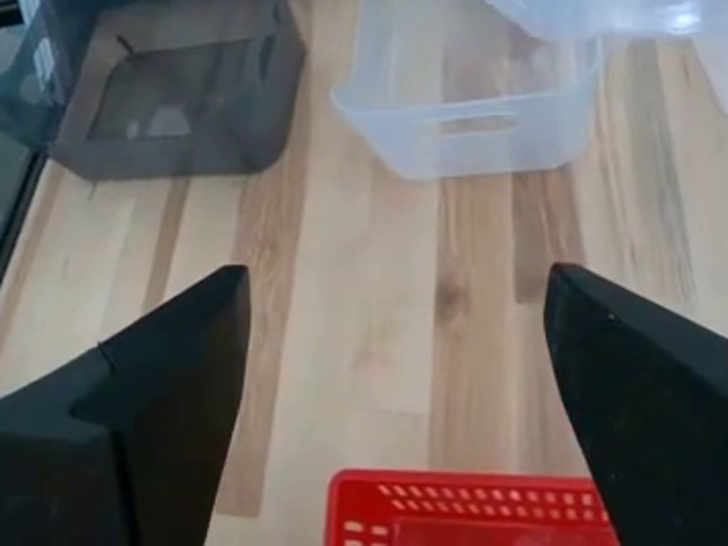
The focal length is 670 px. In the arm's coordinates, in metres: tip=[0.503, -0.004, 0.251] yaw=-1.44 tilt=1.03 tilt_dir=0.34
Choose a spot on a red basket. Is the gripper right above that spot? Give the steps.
Red basket: at (396, 508)
Where the gripper would land: (529, 518)
Offset right in the picture ≈ -0.058 m
Offset up in the picture ≈ 0.009 m
Picture right, in the arm's axes = (cos(yaw), sin(yaw)) = (cos(-1.44), sin(-1.44)) = (0.130, -0.991)
Picture up, in the arm's axes = (-sin(yaw), cos(yaw)) = (0.991, 0.130)
Move = offset right * picture right + offset up * picture up = -0.058 * (0.130, -0.991) + 0.009 * (0.991, 0.130) = (0.001, 0.059) m
Goal = tip + move = (0.503, -0.004) + (0.001, 0.059) = (0.504, 0.055) m
Length of the move = sqrt(0.001^2 + 0.059^2) = 0.059 m
Lined up (within 0.02 m)? 0.059 >= 0.02, so no
